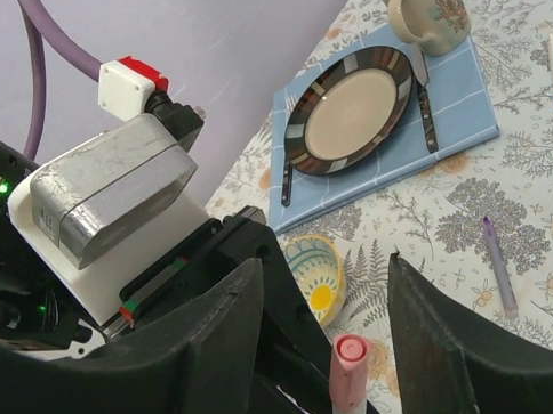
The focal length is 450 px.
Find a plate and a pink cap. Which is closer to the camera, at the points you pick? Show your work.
Plate: pixel (353, 104), depth ≈ 66.1 cm
Pink cap: pixel (350, 349), depth ≈ 13.6 cm
Compare the depths: 13.6 < 66.1
Answer: pink cap
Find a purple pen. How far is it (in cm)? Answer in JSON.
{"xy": [490, 235], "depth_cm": 44.0}
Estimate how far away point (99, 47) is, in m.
0.66
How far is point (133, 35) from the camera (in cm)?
68.2
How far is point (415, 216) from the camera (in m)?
0.52
